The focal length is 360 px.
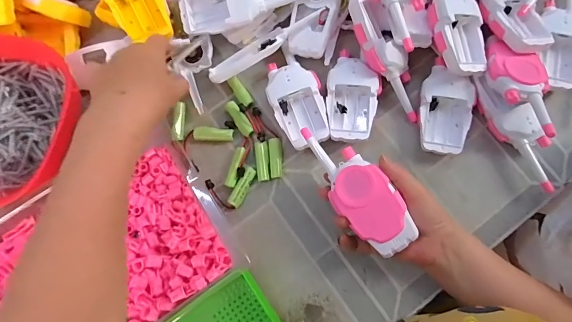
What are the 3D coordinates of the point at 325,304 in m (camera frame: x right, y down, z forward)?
(0.049, 0.171, 0.439)

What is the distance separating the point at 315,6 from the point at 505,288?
397mm

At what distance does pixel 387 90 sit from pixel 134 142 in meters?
0.299

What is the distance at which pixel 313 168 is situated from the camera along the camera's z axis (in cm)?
46.2

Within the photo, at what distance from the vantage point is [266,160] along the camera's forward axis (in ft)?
1.538

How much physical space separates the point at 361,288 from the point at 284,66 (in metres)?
0.296

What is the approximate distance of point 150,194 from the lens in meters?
0.466

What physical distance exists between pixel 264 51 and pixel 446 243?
0.315m

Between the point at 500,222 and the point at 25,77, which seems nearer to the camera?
the point at 500,222

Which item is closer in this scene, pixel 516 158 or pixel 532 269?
pixel 516 158

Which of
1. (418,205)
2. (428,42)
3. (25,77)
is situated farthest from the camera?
(25,77)

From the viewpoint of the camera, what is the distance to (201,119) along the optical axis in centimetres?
49.7

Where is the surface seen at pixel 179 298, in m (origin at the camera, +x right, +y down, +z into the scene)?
(-0.113, 0.149, 0.416)

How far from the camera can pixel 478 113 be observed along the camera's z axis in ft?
1.469

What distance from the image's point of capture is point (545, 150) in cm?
43.0

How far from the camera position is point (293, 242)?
0.456 meters

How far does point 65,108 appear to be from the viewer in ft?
1.441

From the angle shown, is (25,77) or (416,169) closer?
(416,169)

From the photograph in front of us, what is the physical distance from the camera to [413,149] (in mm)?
453

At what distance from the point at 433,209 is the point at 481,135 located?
0.135 meters

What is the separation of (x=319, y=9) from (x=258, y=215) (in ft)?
0.888

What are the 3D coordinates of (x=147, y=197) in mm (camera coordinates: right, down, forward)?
(-168, 44, 468)

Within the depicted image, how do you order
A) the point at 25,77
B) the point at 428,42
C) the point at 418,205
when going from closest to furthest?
the point at 418,205
the point at 428,42
the point at 25,77
